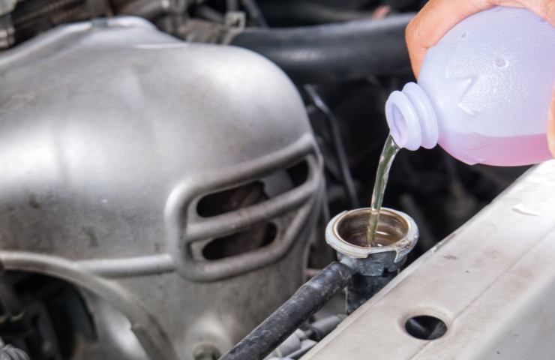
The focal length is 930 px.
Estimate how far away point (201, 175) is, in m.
0.51
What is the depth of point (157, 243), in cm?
51.5
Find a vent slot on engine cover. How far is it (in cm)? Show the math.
Position in the image: (253, 191)
Edge pixels: (196, 211), (307, 171)
Apparent size = sqrt((307 - 196)^2 + (211 - 171)^2) = 118 px
Actual size: about 7.0 cm
Depth = focal length * actual size / apparent size = 930 * 7.0 / 118 = 55.2 cm
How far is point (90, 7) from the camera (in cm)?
68.5
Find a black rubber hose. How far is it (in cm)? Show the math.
Position in the image: (333, 48)
Edge pixels: (232, 43), (405, 48)
Apparent size = sqrt((405 - 232)^2 + (48 - 43)^2) = 173 px
Actual size: about 13.0 cm
Depth = focal length * actual size / apparent size = 930 * 13.0 / 173 = 69.9 cm
